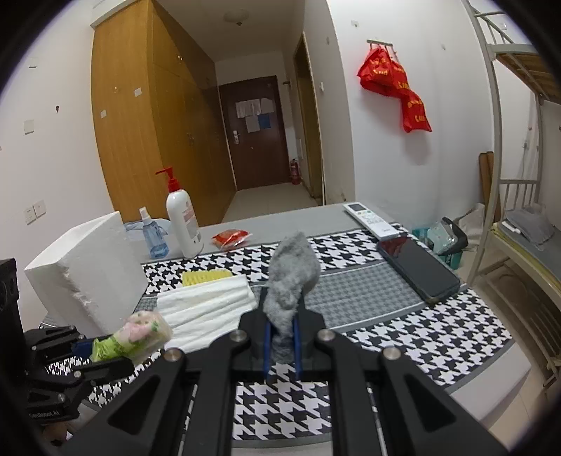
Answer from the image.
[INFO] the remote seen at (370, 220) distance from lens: 43.4 centimetres.
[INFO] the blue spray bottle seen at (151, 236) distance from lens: 44.6 centimetres.
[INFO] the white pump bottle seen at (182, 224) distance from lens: 40.7 centimetres.
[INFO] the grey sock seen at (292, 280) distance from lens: 10.1 centimetres.
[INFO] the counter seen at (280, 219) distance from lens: 55.6 centimetres.
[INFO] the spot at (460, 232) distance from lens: 116.0 centimetres.
